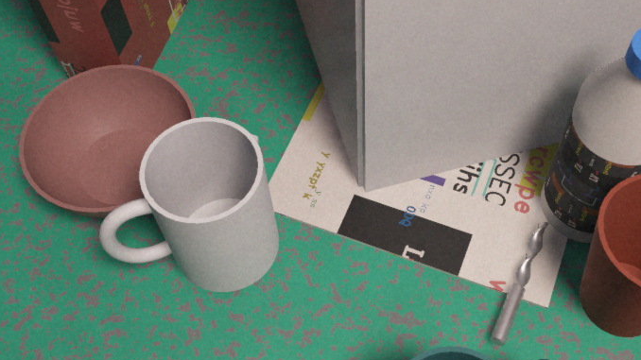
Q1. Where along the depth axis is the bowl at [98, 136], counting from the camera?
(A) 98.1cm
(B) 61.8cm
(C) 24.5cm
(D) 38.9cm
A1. B

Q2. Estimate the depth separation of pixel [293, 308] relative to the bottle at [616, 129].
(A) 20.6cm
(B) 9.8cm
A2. B

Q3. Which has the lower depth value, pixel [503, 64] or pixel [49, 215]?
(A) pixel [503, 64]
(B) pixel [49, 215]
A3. A

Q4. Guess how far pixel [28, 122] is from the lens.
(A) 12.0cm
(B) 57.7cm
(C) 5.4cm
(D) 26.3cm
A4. B

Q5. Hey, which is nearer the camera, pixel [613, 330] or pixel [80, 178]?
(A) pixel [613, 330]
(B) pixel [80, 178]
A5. A

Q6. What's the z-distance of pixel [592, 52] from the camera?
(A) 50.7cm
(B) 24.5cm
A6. A

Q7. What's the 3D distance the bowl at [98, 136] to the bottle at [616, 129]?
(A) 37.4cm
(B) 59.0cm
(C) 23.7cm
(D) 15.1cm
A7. A

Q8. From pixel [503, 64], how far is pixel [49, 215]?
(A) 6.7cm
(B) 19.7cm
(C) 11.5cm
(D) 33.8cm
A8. D

